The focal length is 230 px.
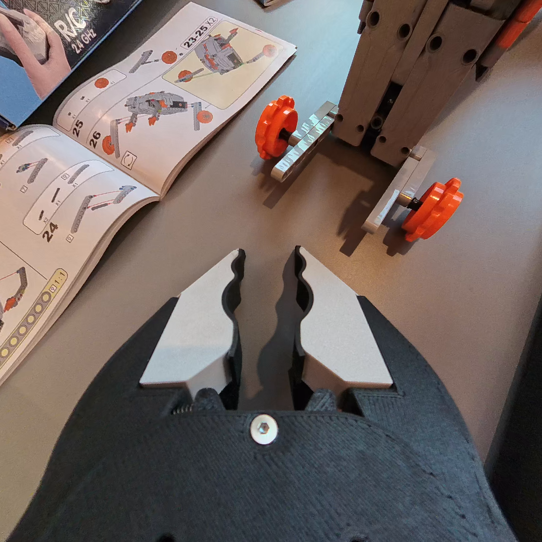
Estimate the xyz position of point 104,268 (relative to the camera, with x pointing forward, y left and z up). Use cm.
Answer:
(15.8, 11.5, 0.2)

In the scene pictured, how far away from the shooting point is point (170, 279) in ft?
0.51

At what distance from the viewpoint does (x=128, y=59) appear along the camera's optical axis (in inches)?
8.15

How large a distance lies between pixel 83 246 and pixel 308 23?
27.4cm

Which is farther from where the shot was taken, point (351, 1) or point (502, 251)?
point (351, 1)

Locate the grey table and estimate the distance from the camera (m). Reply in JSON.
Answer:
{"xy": [205, 234], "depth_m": 0.162}

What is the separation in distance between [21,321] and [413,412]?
215mm

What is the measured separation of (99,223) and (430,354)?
0.22 metres

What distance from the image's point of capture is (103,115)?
0.593ft

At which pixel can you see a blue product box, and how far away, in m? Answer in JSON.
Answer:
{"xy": [44, 44], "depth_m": 0.163}

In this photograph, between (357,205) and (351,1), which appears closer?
(357,205)

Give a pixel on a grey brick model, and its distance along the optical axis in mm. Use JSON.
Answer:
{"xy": [410, 73], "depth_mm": 113}

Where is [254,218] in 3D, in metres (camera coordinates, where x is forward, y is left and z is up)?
(0.163, 0.012, 0.038)

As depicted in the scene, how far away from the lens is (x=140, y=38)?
21.7 cm

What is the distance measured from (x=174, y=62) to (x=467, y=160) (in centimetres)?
25.7

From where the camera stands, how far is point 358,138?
0.502ft

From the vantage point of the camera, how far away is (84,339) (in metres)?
0.15

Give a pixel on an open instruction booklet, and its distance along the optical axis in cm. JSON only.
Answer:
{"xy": [146, 102], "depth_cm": 18.5}

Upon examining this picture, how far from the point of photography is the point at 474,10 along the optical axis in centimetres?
9.0

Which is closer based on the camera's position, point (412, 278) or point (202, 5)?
point (412, 278)

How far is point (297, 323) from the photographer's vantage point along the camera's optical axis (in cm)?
14.3
